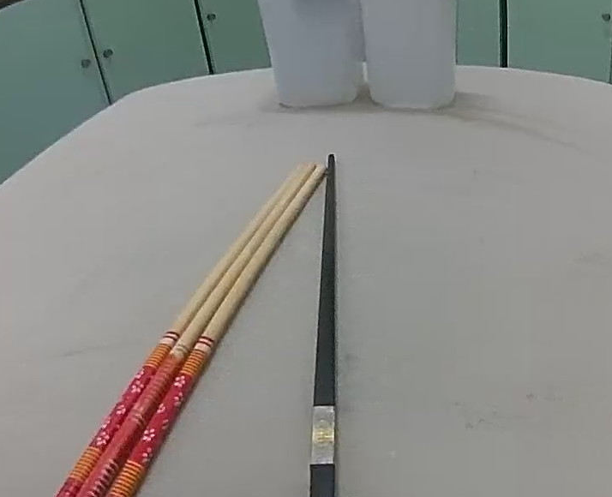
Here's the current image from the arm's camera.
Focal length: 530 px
Q: what depth is the black chopstick at [326, 314] at
(Unit: m) Just the number.
A: 0.183
Q: How far is the beige table at [579, 356] from where the picture was taken? (Unit: m) Just the number.
A: 0.155
Q: How far is the surface at [357, 39] from where the picture was taken? (Unit: m) Just the number.
A: 0.385
Q: Let me know the depth of the surface at [133, 358]. (Unit: m) Just the number.
A: 0.185
